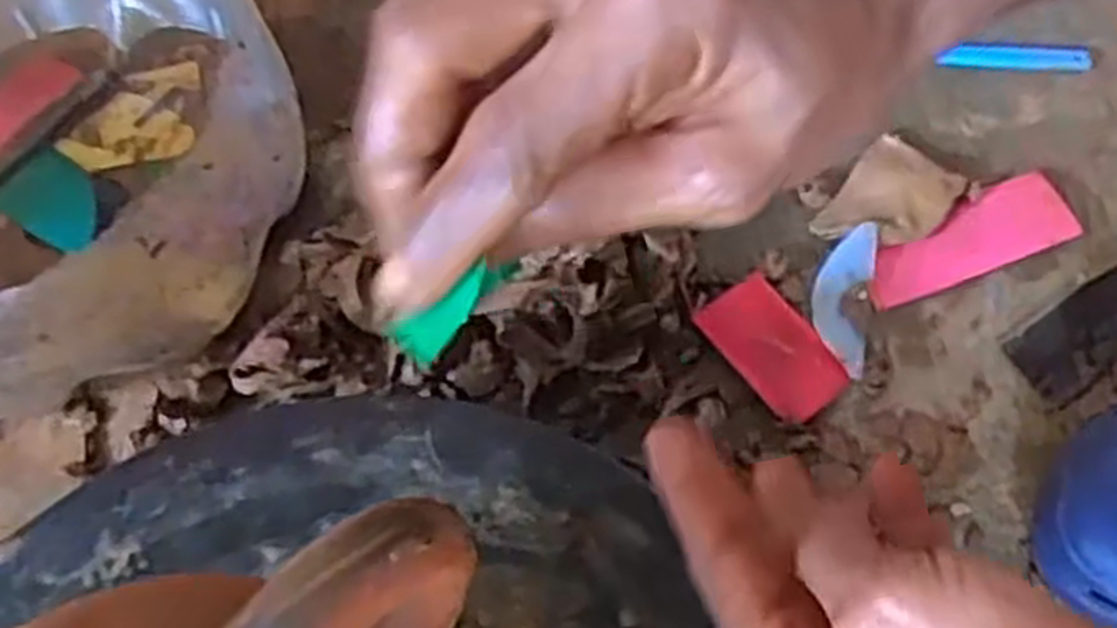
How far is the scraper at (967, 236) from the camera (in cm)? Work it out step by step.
Edge pixels: (869, 290), (1071, 207)
True size ≈ 11.0 cm
Apparent size = √((1071 − 869)² + (290 − 207)²) = 218 px
Focal length ≈ 1100 px
Depth = focal length × true size ÷ apparent size = 1100 × 11.0 ÷ 218 = 55.5 cm
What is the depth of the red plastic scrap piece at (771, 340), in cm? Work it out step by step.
Edge pixels: (724, 291), (828, 407)
True size ≈ 7.4 cm
Apparent size = √((828 − 724)² + (407 − 291)²) = 156 px
Depth = focal length × true size ÷ apparent size = 1100 × 7.4 ÷ 156 = 52.2 cm
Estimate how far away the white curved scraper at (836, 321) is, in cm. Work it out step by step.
Edge pixels: (869, 222), (851, 379)
True size ≈ 7.7 cm
Apparent size = √((869 − 851)² + (379 − 222)²) = 158 px
Depth = focal length × true size ÷ apparent size = 1100 × 7.7 ÷ 158 = 53.6 cm
